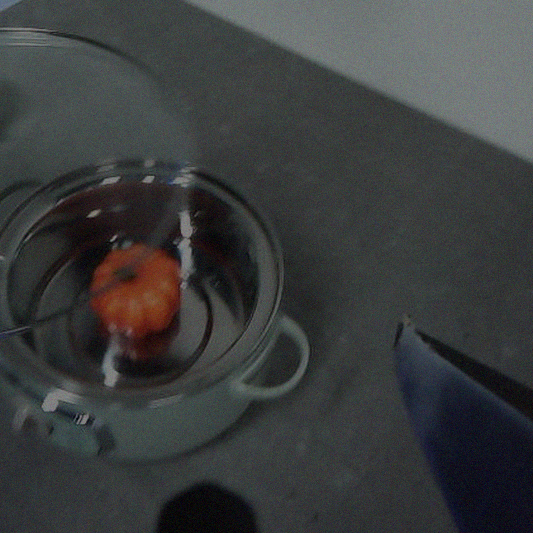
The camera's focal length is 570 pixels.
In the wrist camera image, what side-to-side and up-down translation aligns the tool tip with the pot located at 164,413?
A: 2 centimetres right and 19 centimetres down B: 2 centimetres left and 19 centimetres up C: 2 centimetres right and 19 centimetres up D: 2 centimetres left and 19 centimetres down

D

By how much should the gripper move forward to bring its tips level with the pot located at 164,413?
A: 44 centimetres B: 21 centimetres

B

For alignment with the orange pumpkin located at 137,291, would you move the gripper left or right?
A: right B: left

B

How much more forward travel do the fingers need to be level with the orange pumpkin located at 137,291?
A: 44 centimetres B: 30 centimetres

B

